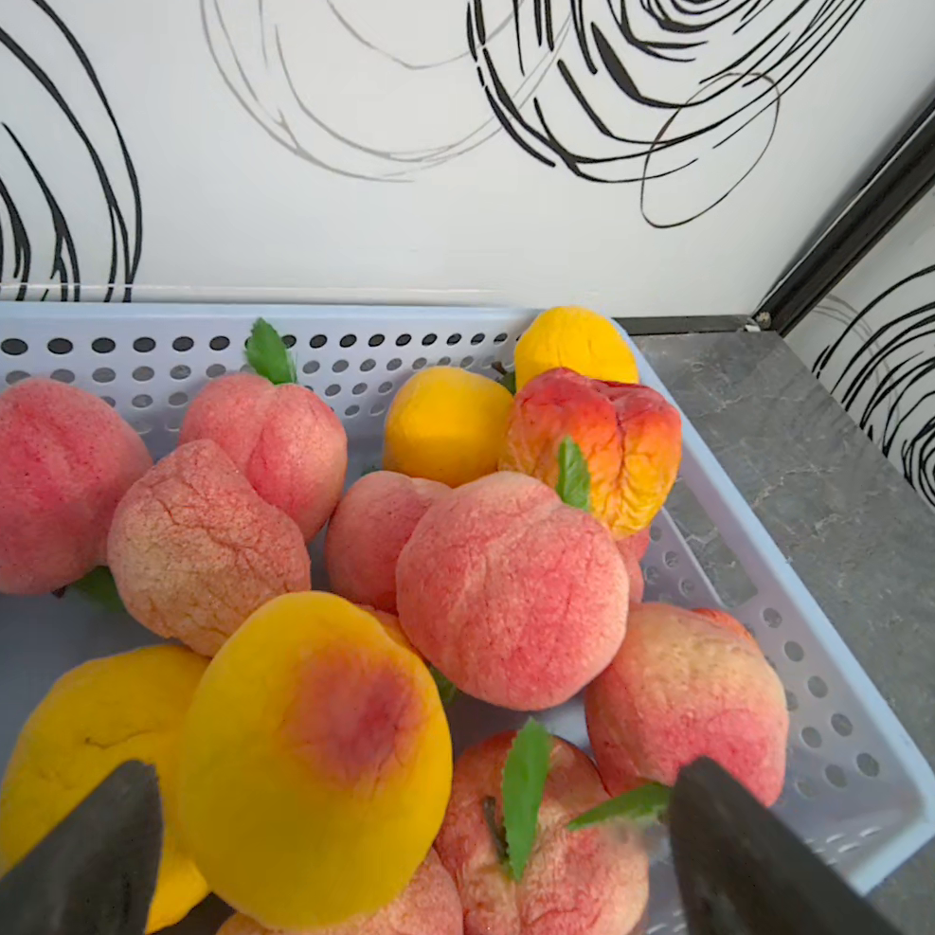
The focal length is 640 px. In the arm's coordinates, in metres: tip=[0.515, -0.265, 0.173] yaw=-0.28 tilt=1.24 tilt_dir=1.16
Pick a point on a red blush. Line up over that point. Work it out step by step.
Red blush: pixel (366, 714)
Where the gripper would land: (317, 868)
Gap right in the image ~ 0.006 m
Gap up in the image ~ 0.027 m
Image right, in the arm's axes = (cos(yaw), sin(yaw)) = (cos(-0.28), sin(-0.28)) = (0.961, -0.276)
Image up, in the arm's axes = (-sin(yaw), cos(yaw)) = (0.276, 0.961)
Move = gap right * image right + gap up * image up = 0.006 * (0.961, -0.276) + 0.027 * (0.276, 0.961) = (0.013, 0.024) m
Target = tip + move = (0.515, -0.265) + (0.013, 0.024) = (0.528, -0.241) m
Distance to move = sqrt(0.013**2 + 0.024**2) = 0.027 m
Lined up before moving (within 0.02 m)? 0.027 >= 0.02, so no
